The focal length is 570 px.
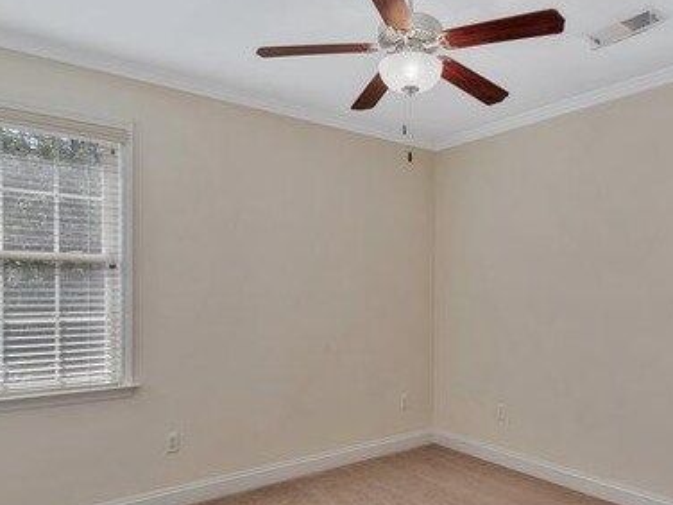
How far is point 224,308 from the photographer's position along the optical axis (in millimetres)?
3717

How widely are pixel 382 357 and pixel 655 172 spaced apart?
2.34 meters

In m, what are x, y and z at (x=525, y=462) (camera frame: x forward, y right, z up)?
(3.86, 1.36, -1.51)

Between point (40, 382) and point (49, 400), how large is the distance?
105 millimetres

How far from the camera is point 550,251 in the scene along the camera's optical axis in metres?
3.83

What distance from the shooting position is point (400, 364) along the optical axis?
455 centimetres

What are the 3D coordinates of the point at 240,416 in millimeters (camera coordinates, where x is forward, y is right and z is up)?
(3759, -623, -1090)

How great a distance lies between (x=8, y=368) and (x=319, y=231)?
205 cm

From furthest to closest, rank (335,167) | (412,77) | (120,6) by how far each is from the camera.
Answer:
(335,167) → (120,6) → (412,77)

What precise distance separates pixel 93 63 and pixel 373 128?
1.93 meters

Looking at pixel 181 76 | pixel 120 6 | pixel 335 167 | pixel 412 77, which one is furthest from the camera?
pixel 335 167

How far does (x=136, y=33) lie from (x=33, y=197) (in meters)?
1.00

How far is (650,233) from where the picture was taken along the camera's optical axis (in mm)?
3235

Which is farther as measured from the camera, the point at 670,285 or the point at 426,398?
the point at 426,398

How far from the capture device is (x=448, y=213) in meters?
4.70

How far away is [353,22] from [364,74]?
25.6 inches

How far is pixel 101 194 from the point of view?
336 cm

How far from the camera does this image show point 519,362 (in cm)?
400

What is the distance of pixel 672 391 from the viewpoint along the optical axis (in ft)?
10.0

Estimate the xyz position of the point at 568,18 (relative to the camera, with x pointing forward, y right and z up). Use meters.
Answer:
(2.68, 1.10, 1.10)

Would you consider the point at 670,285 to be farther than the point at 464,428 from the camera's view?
No

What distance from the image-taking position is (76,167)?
129 inches
